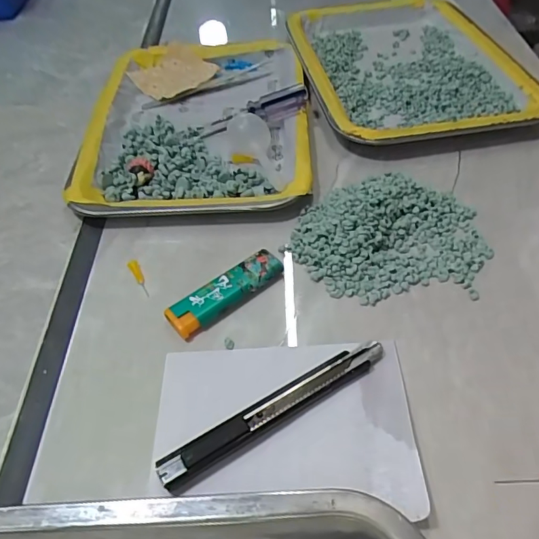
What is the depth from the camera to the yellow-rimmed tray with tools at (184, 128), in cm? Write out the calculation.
Edges: (67, 178), (312, 178)
True size across the view ~ 22.1 cm
Size in the image = 312 - 67 = 245 px
Focal length ~ 480 px
Depth = focal length * true size / size in the image = 480 * 22.1 / 245 = 43.3 cm
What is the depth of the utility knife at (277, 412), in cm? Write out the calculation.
Edges: (159, 479), (380, 343)
True size across the view ~ 13.7 cm
Size in the image = sqrt((380 - 159)**2 + (479 - 343)**2) = 259 px
Depth = focal length * true size / size in the image = 480 * 13.7 / 259 = 25.4 cm
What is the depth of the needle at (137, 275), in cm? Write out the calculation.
Edges: (128, 261), (149, 295)
True size across the view ~ 2.7 cm
Size in the image = sqrt((149 - 128)**2 + (295 - 261)**2) = 40 px
Depth = focal length * true size / size in the image = 480 * 2.7 / 40 = 32.4 cm
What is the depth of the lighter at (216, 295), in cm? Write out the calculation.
Edges: (173, 327), (277, 258)
True size across the view ~ 8.0 cm
Size in the image = sqrt((277 - 173)**2 + (327 - 258)**2) = 125 px
Depth = focal length * true size / size in the image = 480 * 8.0 / 125 = 30.7 cm
